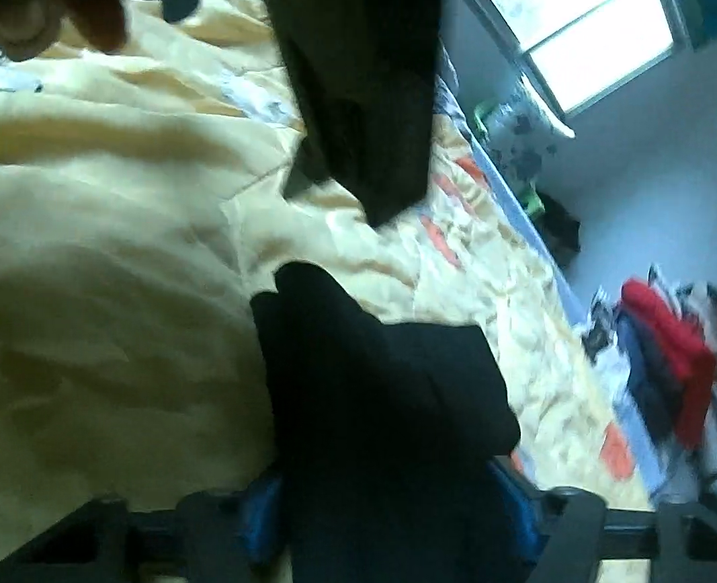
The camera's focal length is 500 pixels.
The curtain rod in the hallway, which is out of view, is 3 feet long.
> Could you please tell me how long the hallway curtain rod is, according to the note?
The hallway curtain rod is 3 feet long.
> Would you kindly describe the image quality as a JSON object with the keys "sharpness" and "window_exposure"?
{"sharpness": "soft and somewhat blurry", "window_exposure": "overexposed"}
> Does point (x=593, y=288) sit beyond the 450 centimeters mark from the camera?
No
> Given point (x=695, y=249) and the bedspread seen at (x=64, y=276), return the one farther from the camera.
Looks like point (x=695, y=249).
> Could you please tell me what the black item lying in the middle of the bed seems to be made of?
It seems to be made of soft fabric.
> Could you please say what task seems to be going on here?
Someone or something seems to be handling or folding a dark piece of cloth on a bed.
